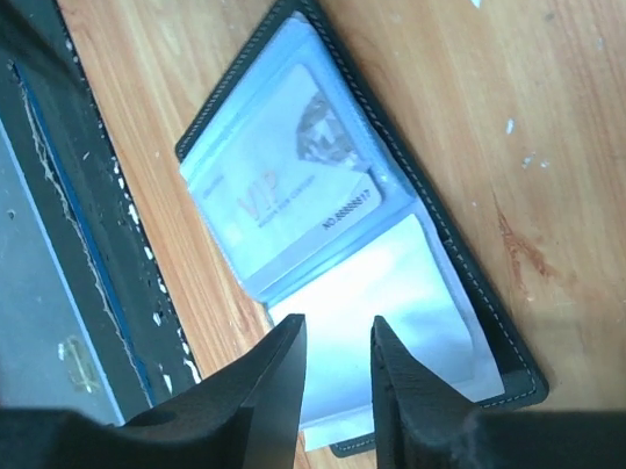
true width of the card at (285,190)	6 centimeters.
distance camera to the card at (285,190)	18 centimeters.
